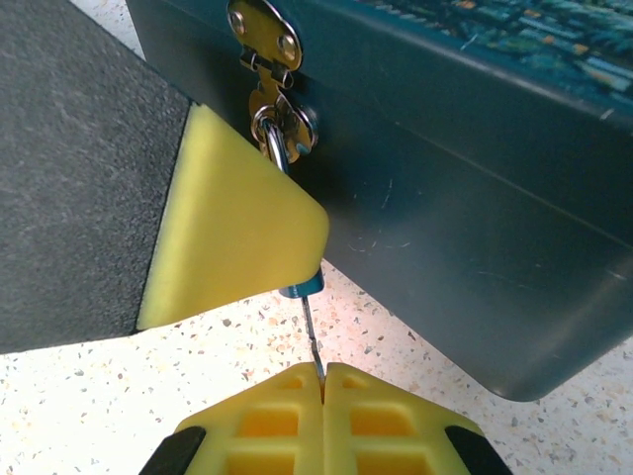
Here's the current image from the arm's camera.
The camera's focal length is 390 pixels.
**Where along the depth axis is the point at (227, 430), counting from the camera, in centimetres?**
6.3 centimetres

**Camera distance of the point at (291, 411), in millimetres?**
72 millimetres

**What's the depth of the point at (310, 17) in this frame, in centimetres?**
6.6 centimetres

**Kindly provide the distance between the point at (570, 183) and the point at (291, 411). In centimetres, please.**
5.9 centimetres

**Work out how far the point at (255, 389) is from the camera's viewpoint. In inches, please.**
3.1 inches

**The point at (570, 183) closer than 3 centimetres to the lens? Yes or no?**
no

